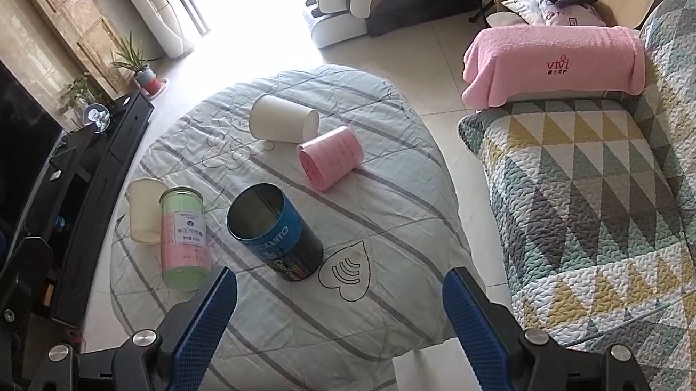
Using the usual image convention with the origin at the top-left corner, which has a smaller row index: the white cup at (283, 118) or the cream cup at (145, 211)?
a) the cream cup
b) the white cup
b)
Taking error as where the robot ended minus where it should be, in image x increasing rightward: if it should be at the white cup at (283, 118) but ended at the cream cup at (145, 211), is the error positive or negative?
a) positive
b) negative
b)
